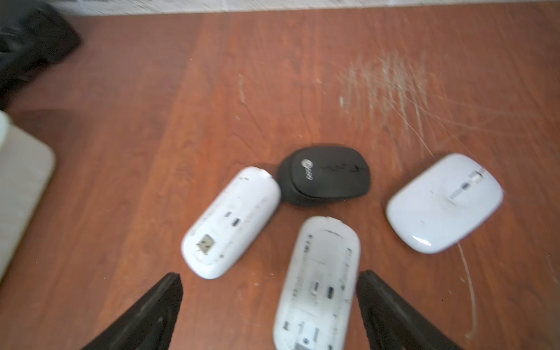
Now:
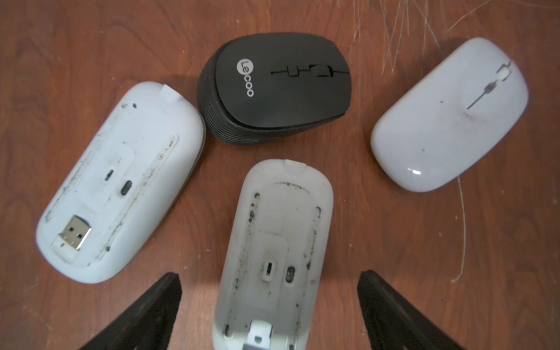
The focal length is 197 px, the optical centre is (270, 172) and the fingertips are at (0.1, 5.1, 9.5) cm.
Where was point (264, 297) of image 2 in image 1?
[312, 305]
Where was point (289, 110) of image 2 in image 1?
[331, 188]
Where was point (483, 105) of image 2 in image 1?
[462, 196]
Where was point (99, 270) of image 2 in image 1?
[214, 269]
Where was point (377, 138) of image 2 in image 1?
[390, 212]
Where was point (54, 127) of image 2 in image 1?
[194, 185]
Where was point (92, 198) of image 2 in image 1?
[217, 226]
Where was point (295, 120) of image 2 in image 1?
[334, 194]
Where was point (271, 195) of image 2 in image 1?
[319, 237]
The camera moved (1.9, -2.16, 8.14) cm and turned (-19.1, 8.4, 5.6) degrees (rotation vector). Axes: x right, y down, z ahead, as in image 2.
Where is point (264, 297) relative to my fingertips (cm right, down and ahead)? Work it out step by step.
Match in image 1: (312, 305)
Lens distortion: small
Without the rotation = (312, 305) rotated by (19.1, -8.4, -5.6) degrees = (286, 220)
Disparity in y = 220 − 297 = -77 px
Pixels from centre = 220 − 172 = 48 px
Depth = (focal length × move down − pixels from centre × move ahead) ÷ disparity = (197 × (-2.16) − 48 × 8.14) ÷ (-77) = (-425.52 − 390.72) ÷ (-77) = -816.24 ÷ (-77) = 10.6 cm
Right of the camera ≈ -0.3 cm
Down from the camera ≈ 6.3 cm
From the fingertips = (right, down, depth) − fingertips = (-0.3, 6.3, 10.6) − (0.1, 5.1, 9.5) = (-0.4, 1.2, 1.1) cm
Would the fingertips close on that exact spot? maybe
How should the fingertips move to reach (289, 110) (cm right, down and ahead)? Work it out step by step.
Match in image 1: (331, 188)
Lens distortion: small
Without the rotation = (331, 188) rotated by (19.1, -8.4, -5.6) degrees = (300, 117)
Disparity in x = 300 − 289 = 11 px
Pixels from centre = 300 − 270 = 30 px
Depth = (focal length × move right − pixels from centre × move ahead) ÷ disparity = (197 × 1.9 − 30 × 8.14) ÷ 11 = (374.3 − 244.2) ÷ 11 = 130.1 ÷ 11 = 11.8 cm
Right of the camera ≈ 1.2 cm
Down from the camera ≈ -3.5 cm
From the fingertips = (right, down, depth) − fingertips = (1.2, -3.5, 11.8) − (0.1, 5.1, 9.5) = (1.1, -8.6, 2.3) cm
Would the fingertips close on that exact spot? no
